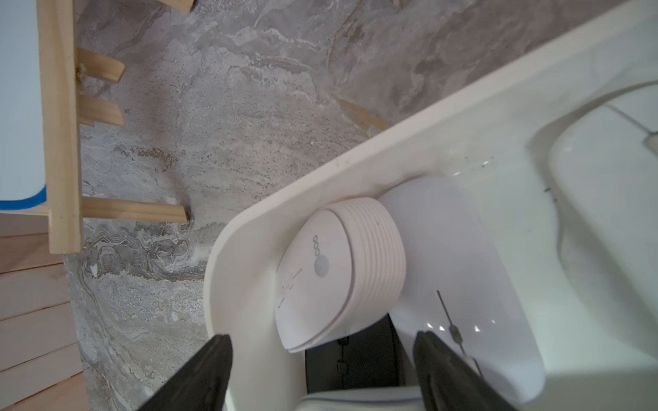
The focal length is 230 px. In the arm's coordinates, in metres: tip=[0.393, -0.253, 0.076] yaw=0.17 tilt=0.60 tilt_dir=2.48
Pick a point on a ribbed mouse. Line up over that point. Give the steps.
Ribbed mouse: pixel (342, 270)
Spot straight below the gripper: (331, 329)
Offset right in the picture ~ 0.005 m
Offset up in the picture ~ 0.025 m
Picture right, in the arm's axes = (cos(yaw), sin(yaw)) = (cos(0.17), sin(0.17)) = (0.986, 0.169)
Picture up, in the arm's axes = (-sin(yaw), cos(yaw)) = (-0.169, 0.986)
Move = offset right * picture right + offset up * picture up = 0.005 * (0.986, 0.169) + 0.025 * (-0.169, 0.986) = (0.001, 0.025) m
Target = tip + move = (0.393, -0.253) + (0.001, 0.025) = (0.394, -0.228) m
Length of the move = sqrt(0.001**2 + 0.025**2) = 0.025 m
Lined up before moving (within 0.02 m)? 0.025 >= 0.02, so no
